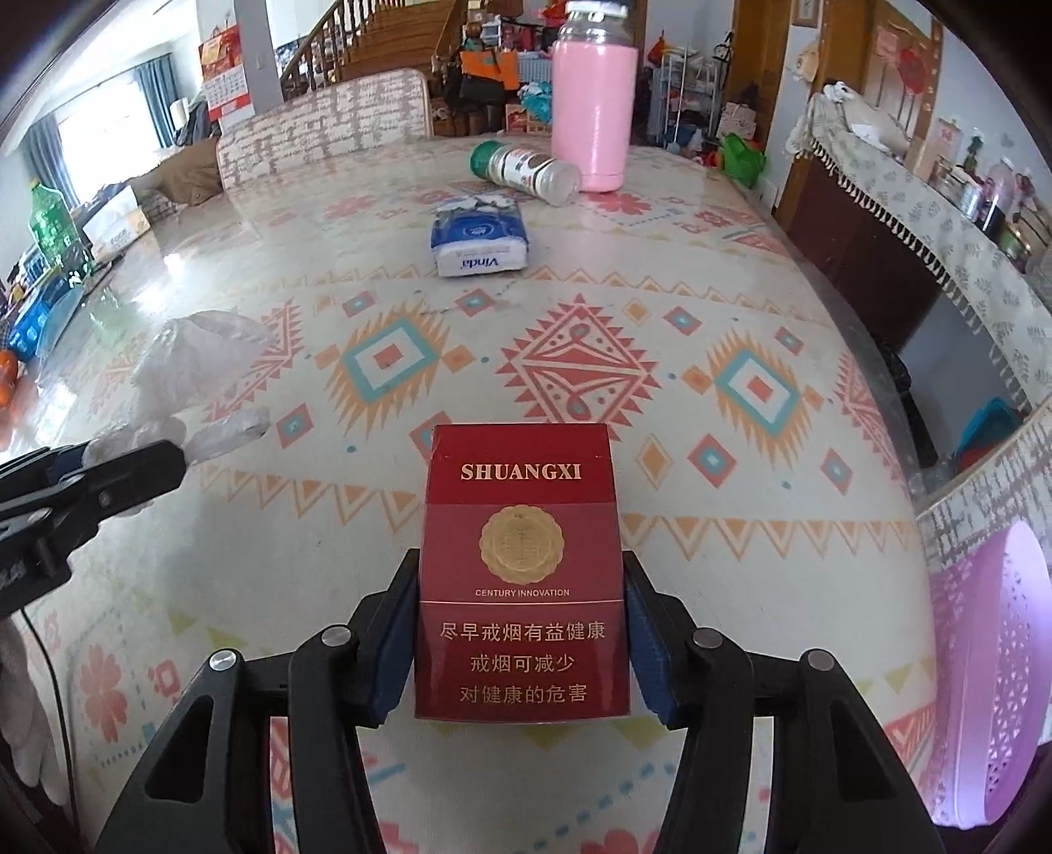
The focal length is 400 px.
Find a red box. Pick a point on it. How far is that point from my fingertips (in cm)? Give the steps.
Where the fingertips would meet: pixel (522, 564), depth ≈ 12.9 cm
Red box: pixel (520, 638), depth ≈ 9.2 cm
Ahead = object depth - fingertip depth = 9.2 - 12.9 = -3.7 cm
Right of the fingertips ≈ -0.1 cm
Down from the fingertips ≈ 0.9 cm
Distance = √(ahead² + right² + down²) = √((-3.7)² + (-0.1)² + 0.9²) = 3.8 cm
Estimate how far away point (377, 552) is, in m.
0.14
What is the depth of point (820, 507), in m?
0.14
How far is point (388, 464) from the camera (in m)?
0.15
